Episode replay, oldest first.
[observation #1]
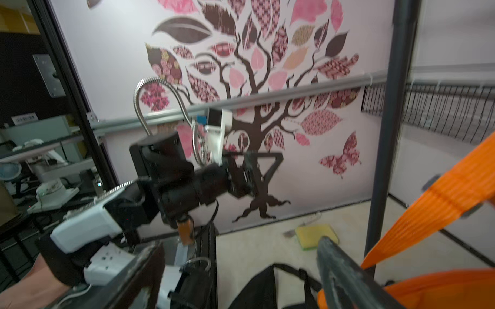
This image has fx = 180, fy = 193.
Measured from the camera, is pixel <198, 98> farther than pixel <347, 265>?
Yes
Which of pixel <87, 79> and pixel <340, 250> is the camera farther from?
Pixel <87, 79>
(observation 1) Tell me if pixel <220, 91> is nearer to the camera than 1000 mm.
Yes
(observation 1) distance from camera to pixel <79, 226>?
Approx. 312 mm
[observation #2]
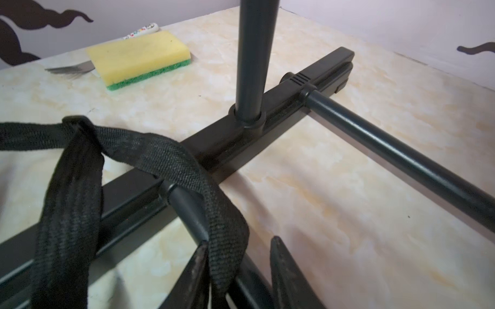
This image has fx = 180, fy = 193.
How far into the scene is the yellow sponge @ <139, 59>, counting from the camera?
Approx. 230 mm
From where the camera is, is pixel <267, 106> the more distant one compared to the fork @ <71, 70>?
No
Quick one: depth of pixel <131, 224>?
Approx. 109 mm
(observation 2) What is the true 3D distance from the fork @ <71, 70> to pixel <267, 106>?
Approx. 268 mm
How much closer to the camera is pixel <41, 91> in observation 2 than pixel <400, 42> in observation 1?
52 mm
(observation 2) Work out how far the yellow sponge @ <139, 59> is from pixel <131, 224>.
Approx. 211 mm
